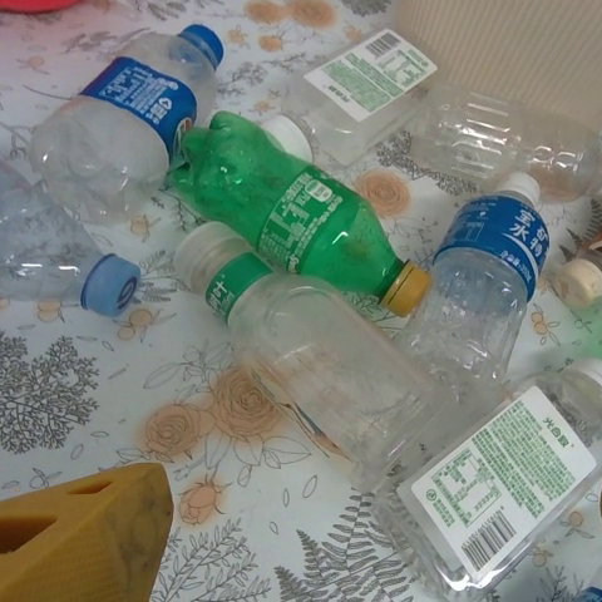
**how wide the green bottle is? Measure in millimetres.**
I'd estimate 58mm.

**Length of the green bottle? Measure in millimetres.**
145mm.

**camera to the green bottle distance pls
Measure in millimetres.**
The green bottle sits about 265mm away.

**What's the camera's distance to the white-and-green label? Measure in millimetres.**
Depth: 246mm.

